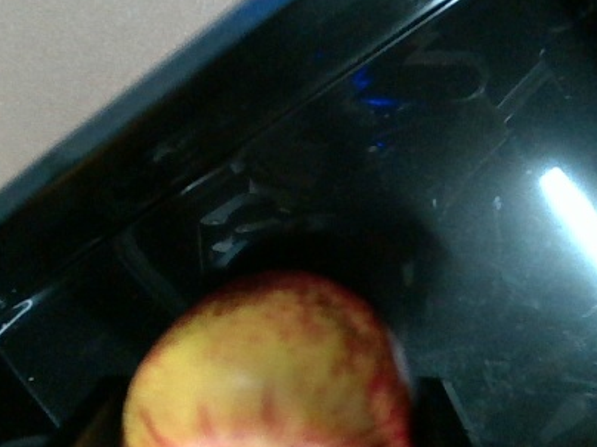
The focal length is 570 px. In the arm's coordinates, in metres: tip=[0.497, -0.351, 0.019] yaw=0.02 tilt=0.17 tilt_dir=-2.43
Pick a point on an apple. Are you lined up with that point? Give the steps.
Apple: at (268, 409)
Spot straight below the gripper: (271, 421)
Gap right in the image ≈ 0.008 m
Gap up in the image ≈ 0.027 m
Image right, in the arm's axes = (cos(yaw), sin(yaw)) = (cos(0.02), sin(0.02)) = (1.000, 0.020)
Image up, in the arm's axes = (-sin(yaw), cos(yaw)) = (-0.020, 1.000)
Move = gap right × image right + gap up × image up = 0.008 × (1.000, 0.020) + 0.027 × (-0.020, 1.000) = (0.007, 0.027) m
Goal = tip + move = (0.497, -0.351) + (0.007, 0.027) = (0.504, -0.324) m
Distance to move = √(0.007² + 0.027²) = 0.028 m
Lined up (within 0.02 m)? 0.028 ≥ 0.02, so no
